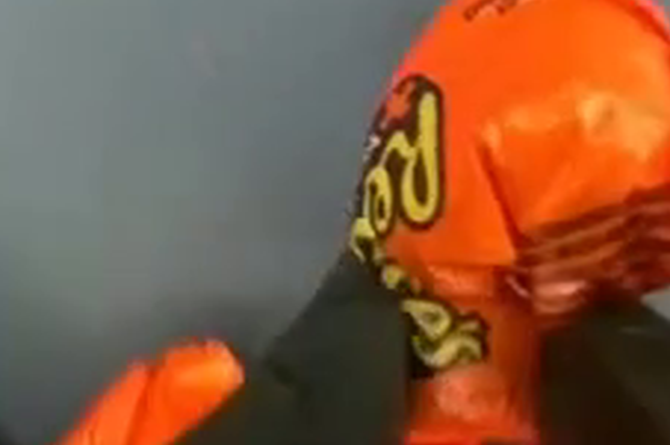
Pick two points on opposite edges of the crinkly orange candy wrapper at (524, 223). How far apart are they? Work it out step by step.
Actual span ≈ 2.6 cm
Edges: (388, 98), (603, 296)
Apparent span = √((603 − 388)² + (296 − 98)²) = 292 px
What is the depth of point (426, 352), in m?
0.086
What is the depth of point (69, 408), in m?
0.121
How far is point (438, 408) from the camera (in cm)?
8.7
